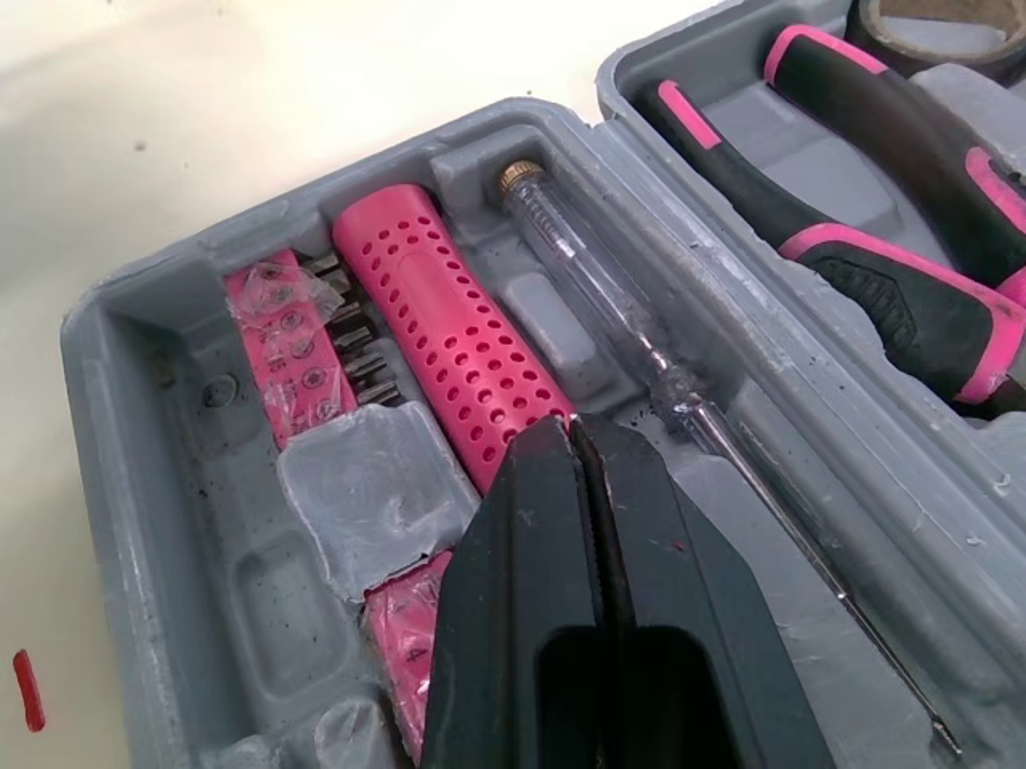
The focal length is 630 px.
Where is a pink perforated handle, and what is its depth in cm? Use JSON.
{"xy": [486, 385], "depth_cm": 11.2}
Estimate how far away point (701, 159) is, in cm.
13.1
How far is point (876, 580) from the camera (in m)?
0.088
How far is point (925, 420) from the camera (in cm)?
9.3
